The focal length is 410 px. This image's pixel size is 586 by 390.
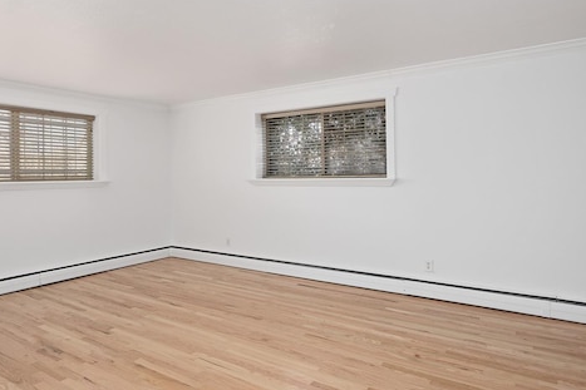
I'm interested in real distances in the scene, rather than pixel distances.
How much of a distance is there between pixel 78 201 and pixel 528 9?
16.8ft

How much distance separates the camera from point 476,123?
12.7ft

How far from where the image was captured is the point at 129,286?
465 cm

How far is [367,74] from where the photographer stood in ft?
14.7

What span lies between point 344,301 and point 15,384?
2.70 meters

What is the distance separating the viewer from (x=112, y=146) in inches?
222

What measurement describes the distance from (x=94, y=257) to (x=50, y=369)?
9.91ft

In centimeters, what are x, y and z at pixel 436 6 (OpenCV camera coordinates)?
(93, -122, 275)

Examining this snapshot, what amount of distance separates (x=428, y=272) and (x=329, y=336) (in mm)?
1538

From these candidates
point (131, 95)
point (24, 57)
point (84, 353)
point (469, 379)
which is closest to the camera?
point (469, 379)

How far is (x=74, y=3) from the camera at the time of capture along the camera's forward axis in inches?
103

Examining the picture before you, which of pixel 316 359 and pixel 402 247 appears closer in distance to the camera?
pixel 316 359

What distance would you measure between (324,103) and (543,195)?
245 centimetres

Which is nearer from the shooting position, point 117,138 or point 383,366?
point 383,366

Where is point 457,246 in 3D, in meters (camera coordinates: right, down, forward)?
(1.60, 0.51, 3.99)

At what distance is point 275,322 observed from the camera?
3451 mm

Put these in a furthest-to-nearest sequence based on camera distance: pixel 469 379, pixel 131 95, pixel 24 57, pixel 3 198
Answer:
pixel 131 95 > pixel 3 198 > pixel 24 57 > pixel 469 379

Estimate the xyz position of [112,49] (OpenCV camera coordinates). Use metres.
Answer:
(-1.50, -1.21, 3.51)

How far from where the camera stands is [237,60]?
12.8 ft

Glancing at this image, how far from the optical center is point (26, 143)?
191 inches

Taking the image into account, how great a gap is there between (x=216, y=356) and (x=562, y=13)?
10.9 ft

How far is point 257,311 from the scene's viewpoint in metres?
3.75
